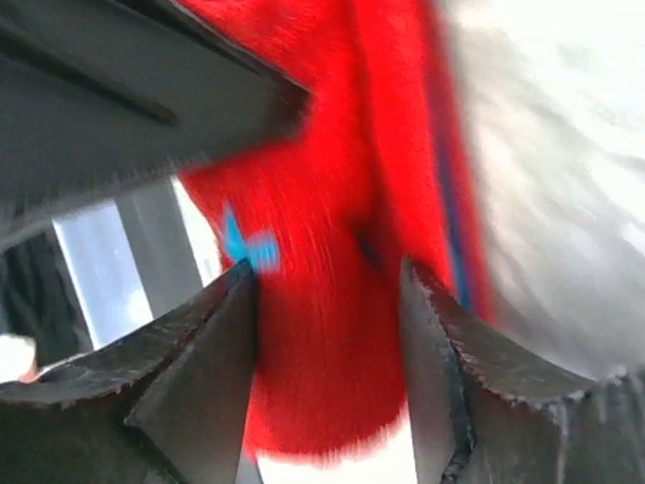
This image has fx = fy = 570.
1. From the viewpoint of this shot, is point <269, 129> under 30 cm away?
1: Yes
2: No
1
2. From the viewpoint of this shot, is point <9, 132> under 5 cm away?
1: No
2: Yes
1
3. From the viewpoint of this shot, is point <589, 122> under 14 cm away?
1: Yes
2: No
1
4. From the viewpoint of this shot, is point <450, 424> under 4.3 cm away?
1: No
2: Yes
1
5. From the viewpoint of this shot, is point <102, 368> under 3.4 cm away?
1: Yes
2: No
2
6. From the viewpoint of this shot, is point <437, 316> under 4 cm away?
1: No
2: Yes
1
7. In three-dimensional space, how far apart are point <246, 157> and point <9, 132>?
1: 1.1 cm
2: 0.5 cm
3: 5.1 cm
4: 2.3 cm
3
